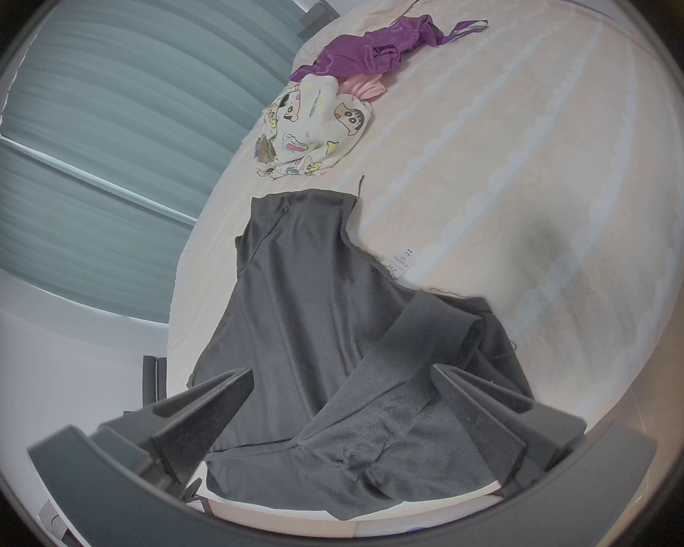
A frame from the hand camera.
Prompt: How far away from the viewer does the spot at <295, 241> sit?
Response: Around 0.251 m

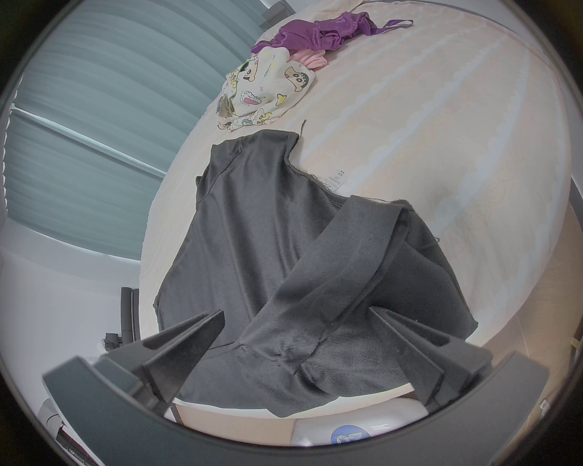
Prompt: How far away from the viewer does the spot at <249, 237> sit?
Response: Around 0.192 m

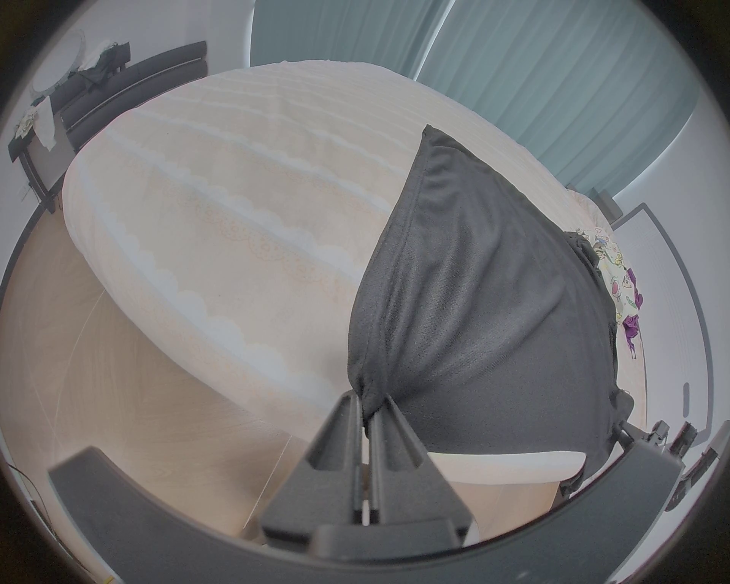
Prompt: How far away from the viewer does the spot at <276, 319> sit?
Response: Around 0.109 m

